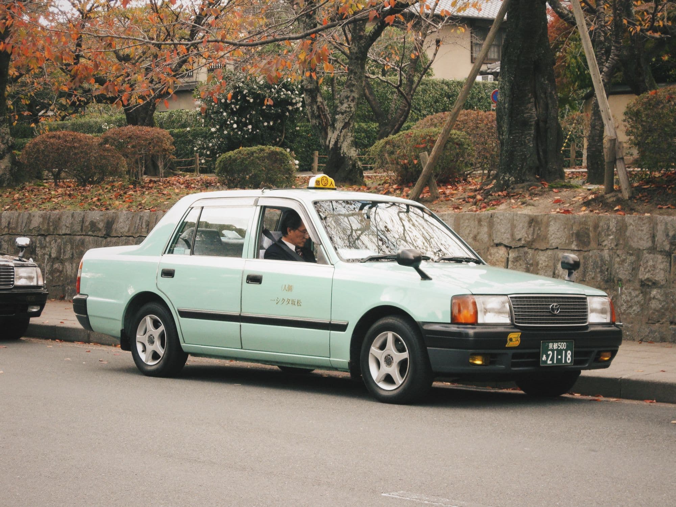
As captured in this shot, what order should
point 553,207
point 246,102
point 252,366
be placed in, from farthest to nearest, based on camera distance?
point 246,102, point 553,207, point 252,366

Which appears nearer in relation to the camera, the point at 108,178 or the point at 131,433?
the point at 131,433

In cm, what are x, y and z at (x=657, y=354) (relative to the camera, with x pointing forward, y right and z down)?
(973, 342, 108)

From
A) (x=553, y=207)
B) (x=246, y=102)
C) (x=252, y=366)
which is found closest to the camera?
(x=252, y=366)

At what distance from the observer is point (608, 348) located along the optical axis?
24.3 ft

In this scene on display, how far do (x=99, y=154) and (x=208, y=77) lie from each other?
11.7 ft

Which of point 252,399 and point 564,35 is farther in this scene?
point 564,35

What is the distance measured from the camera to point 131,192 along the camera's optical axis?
1886 cm

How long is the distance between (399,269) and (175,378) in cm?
286

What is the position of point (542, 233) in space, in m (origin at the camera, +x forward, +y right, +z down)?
(11.61, 2.62, -0.26)

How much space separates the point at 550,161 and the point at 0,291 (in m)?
8.34

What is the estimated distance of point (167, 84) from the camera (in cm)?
1332

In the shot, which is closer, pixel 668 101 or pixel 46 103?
pixel 668 101

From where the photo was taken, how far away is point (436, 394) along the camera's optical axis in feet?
26.2

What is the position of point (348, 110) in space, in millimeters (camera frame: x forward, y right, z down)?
(17969, 211, -2837)

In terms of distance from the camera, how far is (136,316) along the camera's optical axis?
899cm

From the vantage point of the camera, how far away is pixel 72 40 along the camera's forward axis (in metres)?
13.8

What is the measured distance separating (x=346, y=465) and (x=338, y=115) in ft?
43.6

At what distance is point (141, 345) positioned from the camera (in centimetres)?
899

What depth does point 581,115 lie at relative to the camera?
2933 cm

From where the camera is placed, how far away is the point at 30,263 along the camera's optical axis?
487 inches

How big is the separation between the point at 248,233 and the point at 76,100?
1897 centimetres

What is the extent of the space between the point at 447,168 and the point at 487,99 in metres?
20.4
